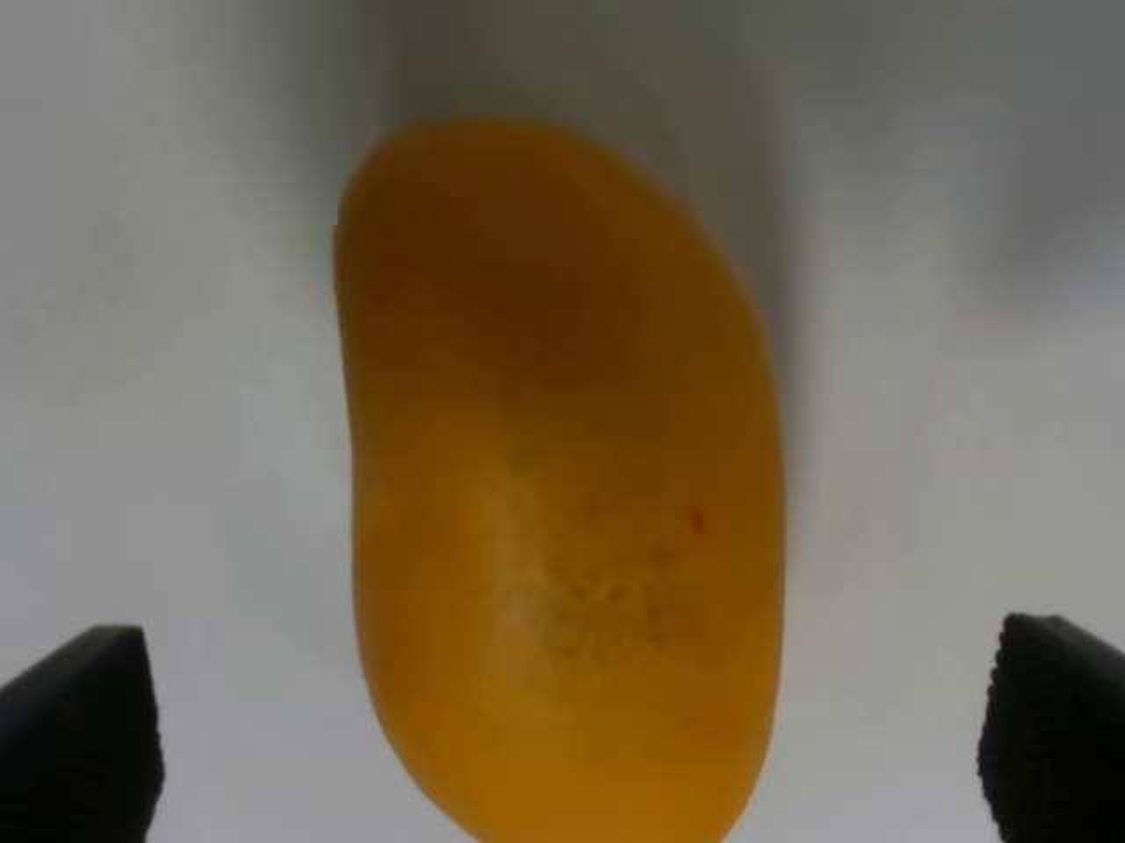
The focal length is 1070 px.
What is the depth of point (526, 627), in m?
0.124
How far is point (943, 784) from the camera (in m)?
0.210
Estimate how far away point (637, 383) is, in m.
0.118
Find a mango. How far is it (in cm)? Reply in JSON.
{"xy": [563, 476], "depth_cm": 12.0}
